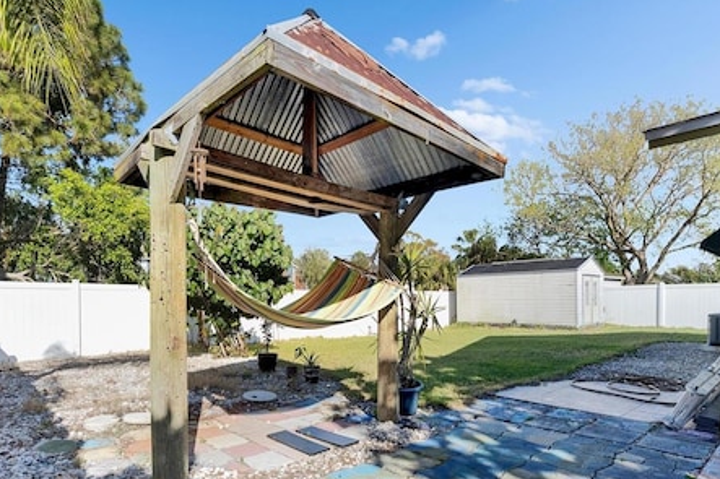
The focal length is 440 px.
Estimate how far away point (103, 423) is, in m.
4.652
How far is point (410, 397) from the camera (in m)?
4.602
